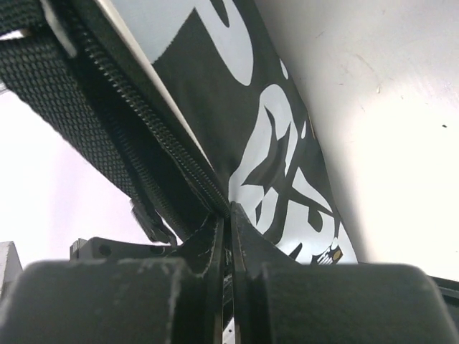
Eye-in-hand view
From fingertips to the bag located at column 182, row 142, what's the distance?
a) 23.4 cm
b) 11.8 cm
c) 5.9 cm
c
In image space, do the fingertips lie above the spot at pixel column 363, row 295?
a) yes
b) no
a
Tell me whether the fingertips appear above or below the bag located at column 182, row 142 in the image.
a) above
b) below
b
